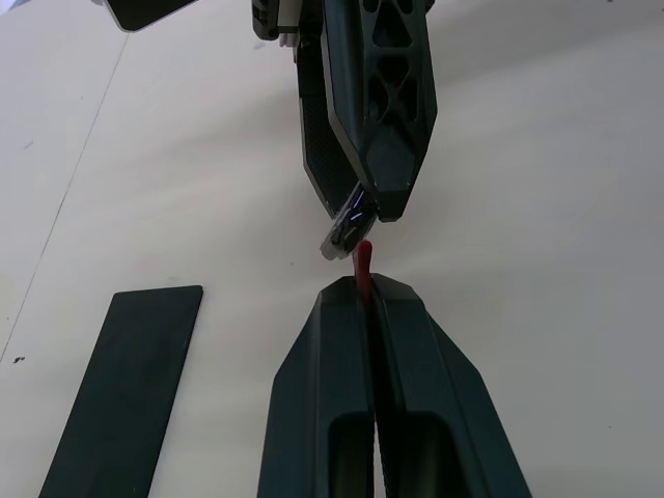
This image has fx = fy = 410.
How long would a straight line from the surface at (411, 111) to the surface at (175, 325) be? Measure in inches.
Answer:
~6.7 inches
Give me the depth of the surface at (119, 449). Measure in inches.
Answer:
~7.4 inches
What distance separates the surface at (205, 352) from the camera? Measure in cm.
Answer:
~20.2 centimeters
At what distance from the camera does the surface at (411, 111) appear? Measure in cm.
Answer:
~9.8 centimeters
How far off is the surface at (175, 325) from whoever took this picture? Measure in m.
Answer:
~0.215 meters
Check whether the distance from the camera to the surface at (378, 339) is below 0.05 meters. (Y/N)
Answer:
N
